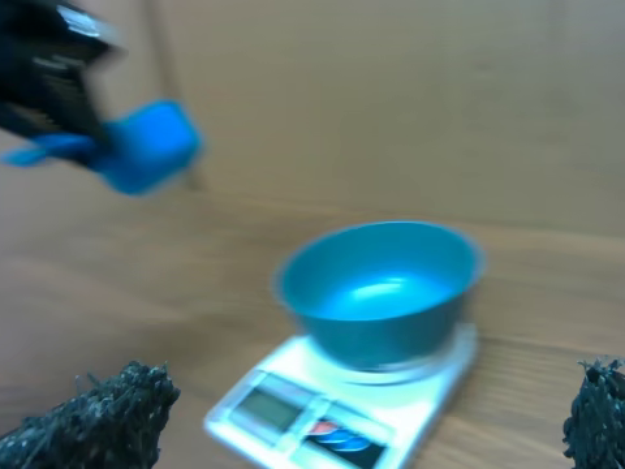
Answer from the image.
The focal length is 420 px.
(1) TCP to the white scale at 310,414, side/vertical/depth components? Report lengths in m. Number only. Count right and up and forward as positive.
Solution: -0.050, -0.187, +0.161
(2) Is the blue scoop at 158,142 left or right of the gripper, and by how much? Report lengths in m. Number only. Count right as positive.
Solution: -0.171
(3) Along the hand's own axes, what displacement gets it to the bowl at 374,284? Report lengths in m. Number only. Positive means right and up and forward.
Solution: -0.003, -0.154, +0.296
